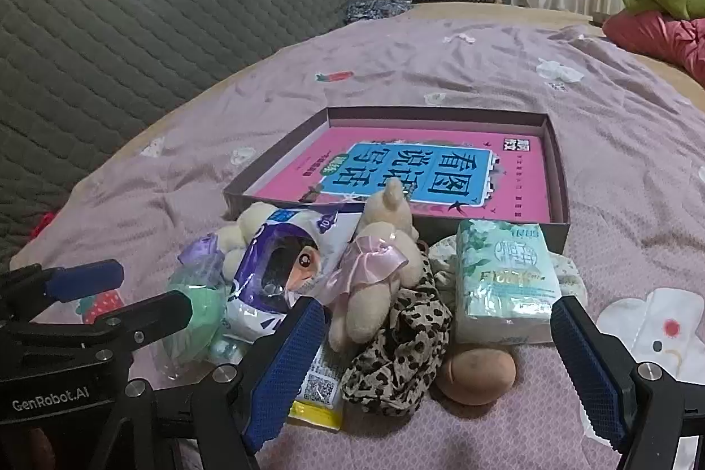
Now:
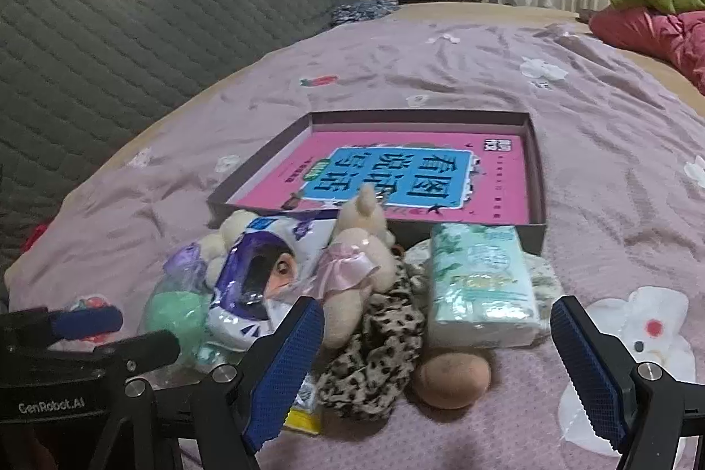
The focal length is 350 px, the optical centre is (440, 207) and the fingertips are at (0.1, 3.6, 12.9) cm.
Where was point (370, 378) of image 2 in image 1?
[398, 373]
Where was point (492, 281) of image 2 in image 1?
[521, 277]
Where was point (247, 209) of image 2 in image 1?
[265, 202]
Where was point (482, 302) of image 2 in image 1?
[512, 298]
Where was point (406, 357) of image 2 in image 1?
[434, 353]
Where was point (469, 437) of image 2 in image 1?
[493, 433]
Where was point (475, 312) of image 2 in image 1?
[505, 308]
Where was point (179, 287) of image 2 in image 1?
[194, 278]
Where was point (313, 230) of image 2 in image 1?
[338, 223]
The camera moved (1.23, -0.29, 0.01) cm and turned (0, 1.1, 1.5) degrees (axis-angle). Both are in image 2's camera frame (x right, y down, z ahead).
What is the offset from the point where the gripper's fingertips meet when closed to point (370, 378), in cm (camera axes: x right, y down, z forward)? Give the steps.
Same point in image 1: (398, 373)
Lens distortion: too large to triangulate
Estimated depth ≈ 15.0 cm
Right of the camera ≈ -3.3 cm
Down from the camera ≈ 8.1 cm
From the fingertips = (right, down, depth) − fingertips = (-3.3, 8.1, 15.0) − (0.1, 3.6, 12.9) = (-3.4, 4.5, 2.1) cm
Would the fingertips close on that exact spot? no
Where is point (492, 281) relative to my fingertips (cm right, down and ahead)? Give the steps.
Same point in image 1: (521, 277)
Lens distortion: small
Without the rotation = (521, 277) rotated by (0, -1.1, -1.5) degrees = (516, 275)
Parallax in x = 516 − 492 = 24 px
Pixels from centre = 516 − 440 = 76 px
Depth = (focal length × move right − pixels from centre × move ahead) / parallax = (350 × 1.23 − 76 × 0.01) / 24 = (430.5 − 0.76) / 24 = 429.74 / 24 = 17.9 cm
Right of the camera = (x − centre x) × depth / focal length = (492 − 440) × 17.9 / 350 = 2.7 cm
Down from the camera = (y − centre y) × depth / focal length = (281 − 207) × 17.9 / 350 = 3.8 cm
From the fingertips = (right, down, depth) − fingertips = (2.7, 3.8, 17.9) − (0.1, 3.6, 12.9) = (2.6, 0.2, 5.0) cm
Would the fingertips close on that exact spot? no
